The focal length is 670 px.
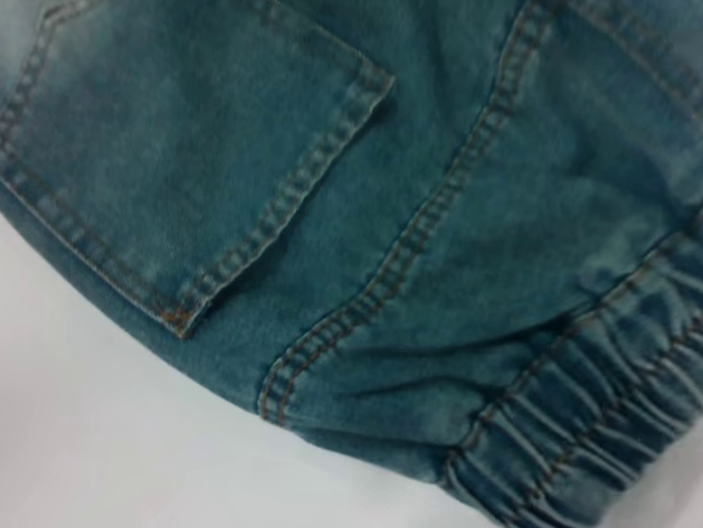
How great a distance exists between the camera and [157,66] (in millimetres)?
264

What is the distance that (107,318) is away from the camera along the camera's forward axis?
0.845 feet

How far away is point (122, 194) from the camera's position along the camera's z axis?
26.0 cm

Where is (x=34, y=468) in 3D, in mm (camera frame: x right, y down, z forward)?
(-117, 75, 254)

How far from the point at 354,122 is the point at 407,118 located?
19 mm

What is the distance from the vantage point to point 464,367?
0.740 ft

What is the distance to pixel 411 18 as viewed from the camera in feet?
0.782

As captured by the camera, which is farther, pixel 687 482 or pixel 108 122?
pixel 108 122

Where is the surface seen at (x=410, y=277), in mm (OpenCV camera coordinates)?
(20, 5, 229)

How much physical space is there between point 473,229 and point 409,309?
3.4 centimetres

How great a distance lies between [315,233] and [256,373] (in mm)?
53

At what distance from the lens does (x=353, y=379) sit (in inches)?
9.03

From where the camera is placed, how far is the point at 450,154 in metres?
0.232

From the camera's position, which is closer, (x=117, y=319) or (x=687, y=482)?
(x=687, y=482)

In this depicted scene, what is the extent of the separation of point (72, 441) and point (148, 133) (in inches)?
4.64

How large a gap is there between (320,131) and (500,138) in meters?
0.064

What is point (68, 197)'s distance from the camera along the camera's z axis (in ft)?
0.872

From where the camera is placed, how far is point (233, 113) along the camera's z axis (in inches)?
10.05

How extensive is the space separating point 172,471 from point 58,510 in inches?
1.83

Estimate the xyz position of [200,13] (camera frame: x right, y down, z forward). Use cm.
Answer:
(-5.8, -9.6, 26.2)
